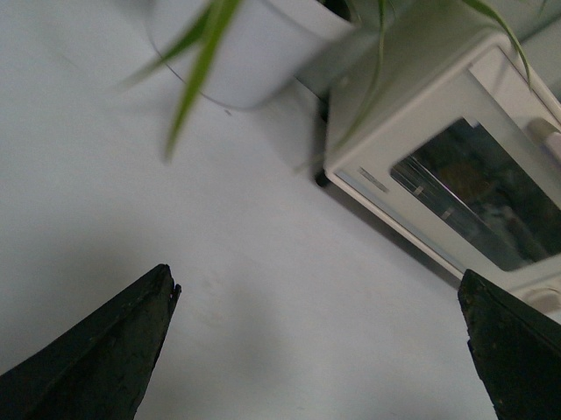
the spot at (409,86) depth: 29.3 cm.
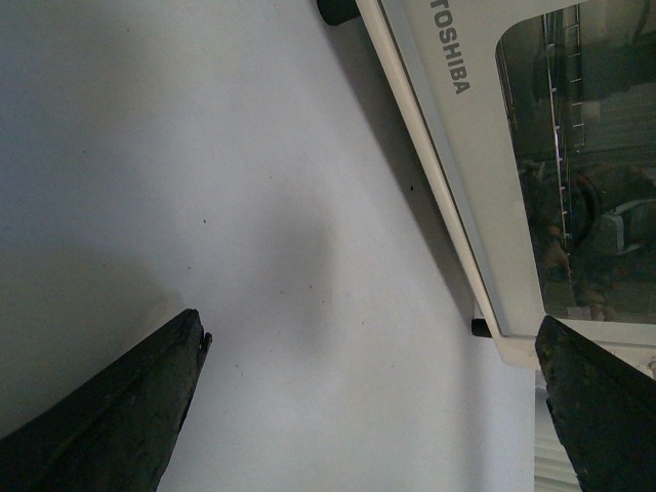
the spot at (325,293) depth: 17.3 cm.
